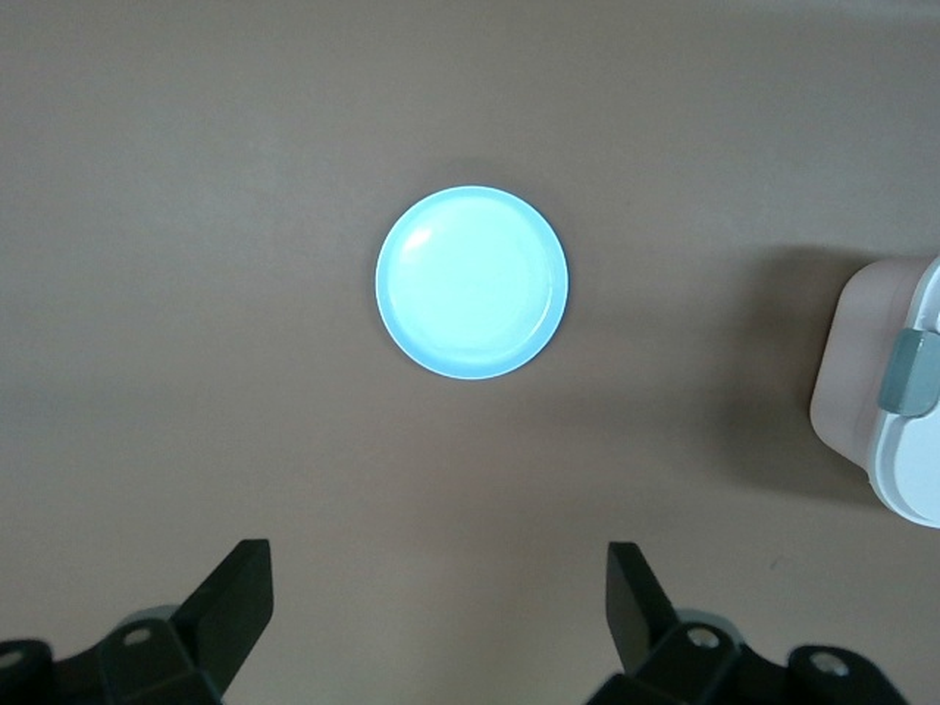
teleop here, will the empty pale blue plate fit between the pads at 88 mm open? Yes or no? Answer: No
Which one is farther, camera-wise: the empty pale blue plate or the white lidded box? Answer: The empty pale blue plate
